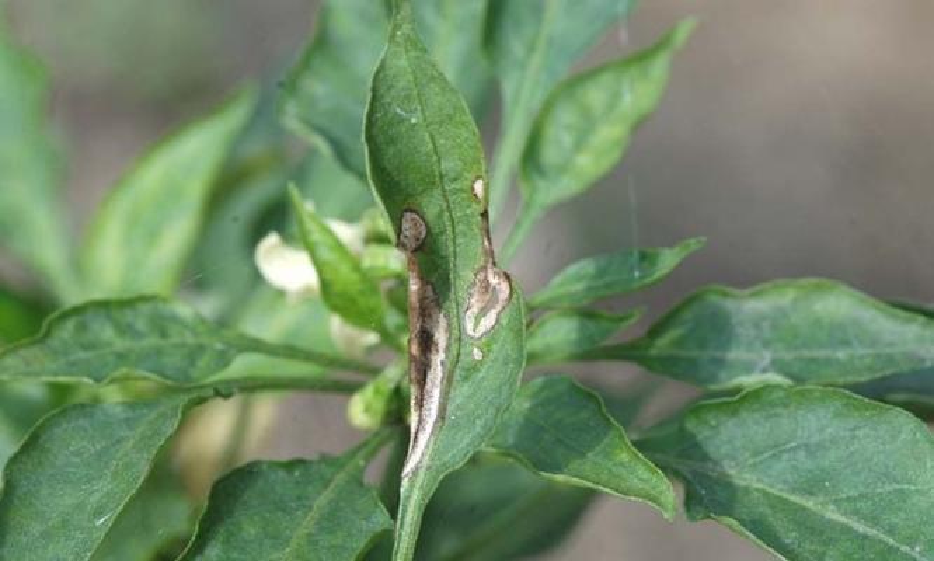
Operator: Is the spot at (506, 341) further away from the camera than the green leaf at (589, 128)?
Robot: Nope
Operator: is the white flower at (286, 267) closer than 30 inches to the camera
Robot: Yep
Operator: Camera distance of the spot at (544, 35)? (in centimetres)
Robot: 34.7 centimetres
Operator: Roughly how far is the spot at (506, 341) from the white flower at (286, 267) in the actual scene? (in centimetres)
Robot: 8.7 centimetres
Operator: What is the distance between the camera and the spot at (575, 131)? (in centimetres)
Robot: 33.5 centimetres
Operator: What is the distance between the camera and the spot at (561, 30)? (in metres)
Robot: 0.348 metres
